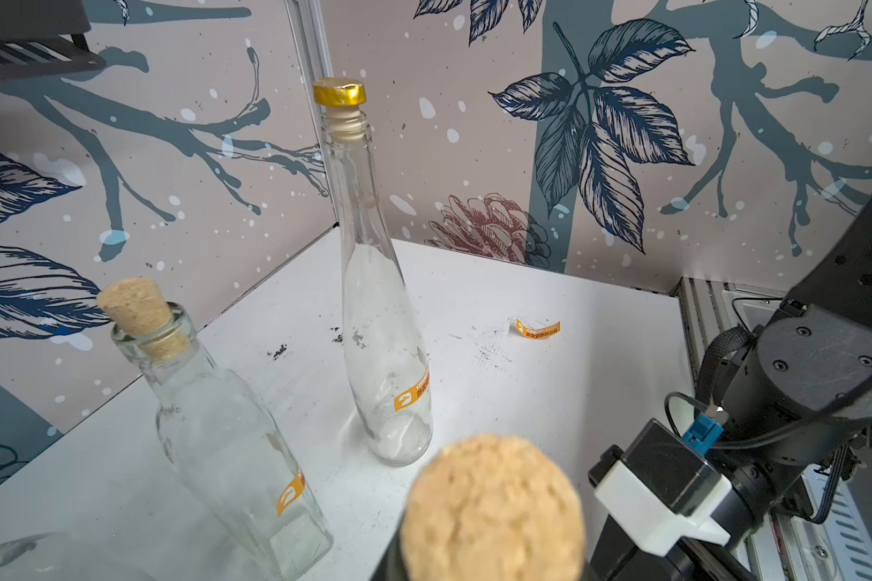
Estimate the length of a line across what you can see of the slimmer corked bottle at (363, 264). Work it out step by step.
Real size ≈ 33.1 cm
Edge pixels: (320, 79), (409, 462)
Apparent size = √((409 − 320)² + (462 − 79)²) = 393 px
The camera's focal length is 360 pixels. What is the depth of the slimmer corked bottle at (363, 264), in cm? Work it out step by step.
Distance from the camera = focal length × real size ÷ apparent size = 360 × 33.1 ÷ 393 = 30.3 cm
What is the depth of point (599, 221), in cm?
66.8
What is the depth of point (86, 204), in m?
0.43
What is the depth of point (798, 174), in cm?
53.6
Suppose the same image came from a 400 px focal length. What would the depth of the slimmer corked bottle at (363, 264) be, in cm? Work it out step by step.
Distance from the camera = focal length × real size ÷ apparent size = 400 × 33.1 ÷ 393 = 33.7 cm
